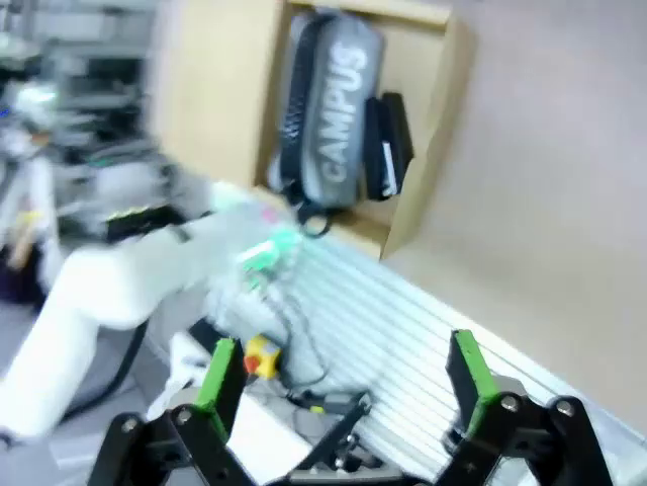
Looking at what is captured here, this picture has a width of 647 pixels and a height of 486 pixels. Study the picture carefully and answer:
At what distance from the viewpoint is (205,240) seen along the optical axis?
0.631 metres

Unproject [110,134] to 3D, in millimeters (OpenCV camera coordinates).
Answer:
(-1329, -729, 1957)

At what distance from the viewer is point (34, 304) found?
83.21 inches

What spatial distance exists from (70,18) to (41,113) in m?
0.778

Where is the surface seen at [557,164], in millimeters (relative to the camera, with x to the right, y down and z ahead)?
(227, -84, 302)

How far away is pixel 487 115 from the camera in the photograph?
1.077 ft

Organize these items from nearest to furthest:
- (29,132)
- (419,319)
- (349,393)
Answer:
(419,319), (349,393), (29,132)

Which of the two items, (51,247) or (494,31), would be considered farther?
(51,247)

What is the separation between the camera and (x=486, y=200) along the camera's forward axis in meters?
0.356

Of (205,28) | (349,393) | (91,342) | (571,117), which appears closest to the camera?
(571,117)

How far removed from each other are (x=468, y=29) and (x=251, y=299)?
2.307ft

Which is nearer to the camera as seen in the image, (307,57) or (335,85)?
(307,57)

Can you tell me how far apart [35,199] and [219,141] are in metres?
2.080

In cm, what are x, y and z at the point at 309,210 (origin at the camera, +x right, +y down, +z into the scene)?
(-1.4, -4.2, 37.2)

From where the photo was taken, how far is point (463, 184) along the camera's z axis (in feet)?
1.200

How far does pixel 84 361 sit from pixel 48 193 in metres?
1.693

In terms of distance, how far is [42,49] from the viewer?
1.289 meters

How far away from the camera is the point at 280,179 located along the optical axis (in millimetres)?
369

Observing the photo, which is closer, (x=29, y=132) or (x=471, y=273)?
(x=471, y=273)

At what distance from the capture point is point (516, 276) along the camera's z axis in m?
0.358

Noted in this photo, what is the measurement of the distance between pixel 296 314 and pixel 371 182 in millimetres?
464

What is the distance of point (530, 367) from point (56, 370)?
28.55 inches

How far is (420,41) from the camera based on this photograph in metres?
0.337
